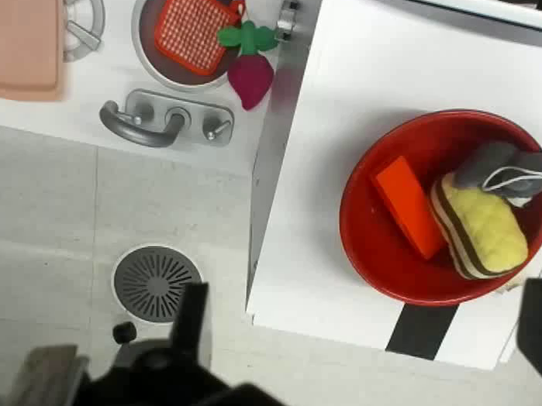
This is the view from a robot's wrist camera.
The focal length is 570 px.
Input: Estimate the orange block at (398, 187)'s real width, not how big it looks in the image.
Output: 1.3 inches
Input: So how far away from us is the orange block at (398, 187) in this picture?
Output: 17.9 inches
